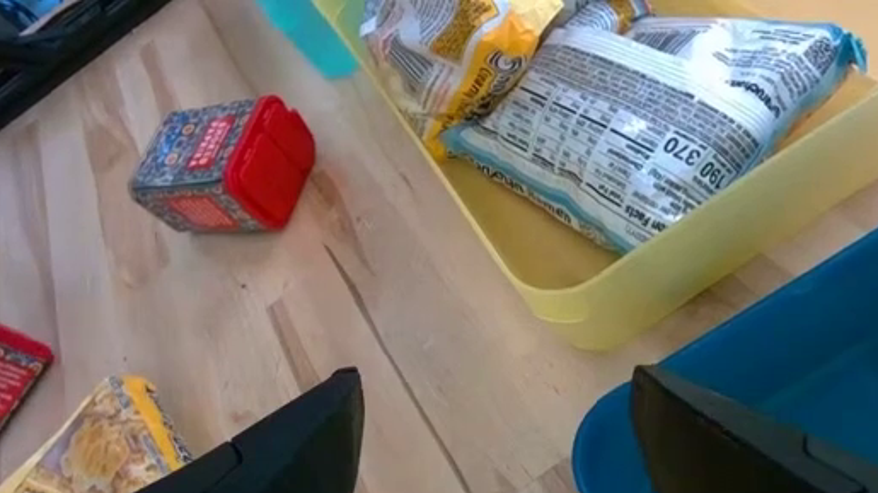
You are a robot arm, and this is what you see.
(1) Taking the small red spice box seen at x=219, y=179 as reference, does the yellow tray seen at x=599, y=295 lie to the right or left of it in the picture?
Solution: right
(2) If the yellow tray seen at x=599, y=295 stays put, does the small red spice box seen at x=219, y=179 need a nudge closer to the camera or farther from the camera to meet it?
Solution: closer
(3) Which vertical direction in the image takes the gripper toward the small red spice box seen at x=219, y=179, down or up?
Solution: up
